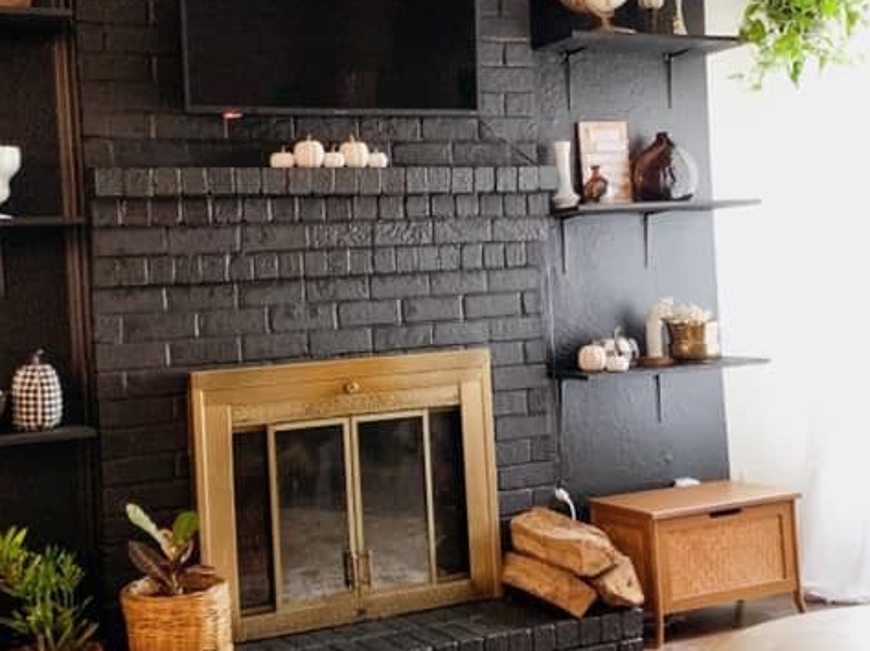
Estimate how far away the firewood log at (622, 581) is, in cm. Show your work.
Edge pixels: (618, 553), (618, 608)
Actual size ≈ 17.0 cm
Apparent size = 608 - 553 = 55 px
Focal length ≈ 1290 px
Depth = focal length * actual size / apparent size = 1290 * 17.0 / 55 = 398.7 cm
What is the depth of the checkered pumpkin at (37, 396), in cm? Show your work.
Edge pixels: (36, 351), (39, 432)
Actual size ≈ 22.4 cm
Apparent size = sqrt((39 - 36)^2 + (432 - 351)^2) = 81 px
Depth = focal length * actual size / apparent size = 1290 * 22.4 / 81 = 356.7 cm
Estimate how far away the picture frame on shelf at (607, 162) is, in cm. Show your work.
Edge pixels: (602, 120), (605, 203)
Actual size ≈ 29.4 cm
Apparent size = sqrt((605 - 602)^2 + (203 - 120)^2) = 83 px
Depth = focal length * actual size / apparent size = 1290 * 29.4 / 83 = 456.9 cm
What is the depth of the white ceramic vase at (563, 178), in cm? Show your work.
Edge pixels: (564, 139), (565, 209)
Actual size ≈ 23.7 cm
Apparent size = sqrt((565 - 564)^2 + (209 - 139)^2) = 70 px
Depth = focal length * actual size / apparent size = 1290 * 23.7 / 70 = 436.8 cm
